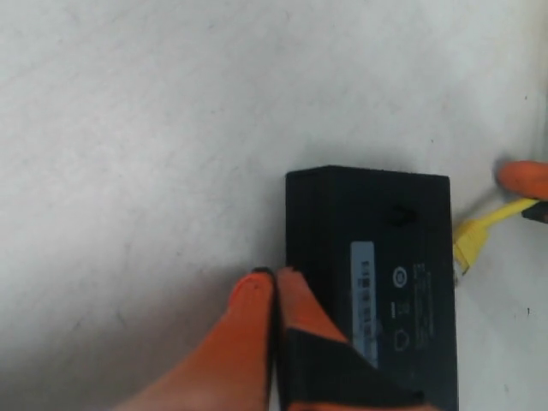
**What's the z-distance of the spot at pixel [536, 40] from the camera? Reply in plain English.**
23.3 cm from the camera.

**From the camera's point of view, is the black network box @ [378, 258] or the spot at pixel [310, 383] farther away? Reply in plain English.**
The black network box @ [378, 258] lies farther out.

**Find the depth of the spot at pixel [175, 152]. Reply in plain English.**
11.4 cm.

